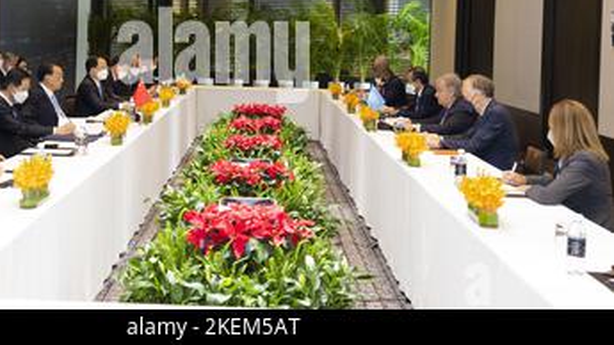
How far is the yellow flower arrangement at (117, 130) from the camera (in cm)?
567.6
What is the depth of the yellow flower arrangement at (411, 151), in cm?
518.4
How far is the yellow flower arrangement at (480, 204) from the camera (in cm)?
354.5
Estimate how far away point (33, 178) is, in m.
3.639
